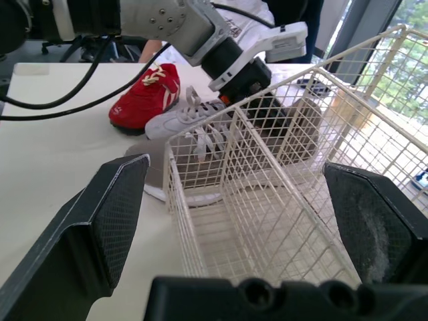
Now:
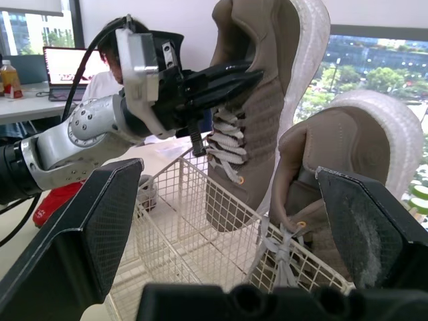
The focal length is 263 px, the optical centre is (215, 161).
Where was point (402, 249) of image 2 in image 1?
on the gripper
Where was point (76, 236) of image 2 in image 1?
on the gripper
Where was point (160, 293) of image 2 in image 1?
on the gripper
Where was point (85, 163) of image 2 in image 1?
[167, 25]
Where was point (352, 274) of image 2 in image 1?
on the gripper
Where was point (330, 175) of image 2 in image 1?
on the gripper
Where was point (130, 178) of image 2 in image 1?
on the gripper
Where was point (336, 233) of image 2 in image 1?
on the gripper
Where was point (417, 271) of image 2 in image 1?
on the gripper
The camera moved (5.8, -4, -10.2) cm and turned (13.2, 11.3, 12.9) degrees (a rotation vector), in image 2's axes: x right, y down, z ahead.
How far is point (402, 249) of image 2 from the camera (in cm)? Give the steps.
Same point in image 1: it moves with the camera, so can't triangulate
Depth ≈ 6.0 cm
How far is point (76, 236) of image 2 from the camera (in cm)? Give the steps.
Same point in image 1: it moves with the camera, so can't triangulate
Depth ≈ 5.9 cm
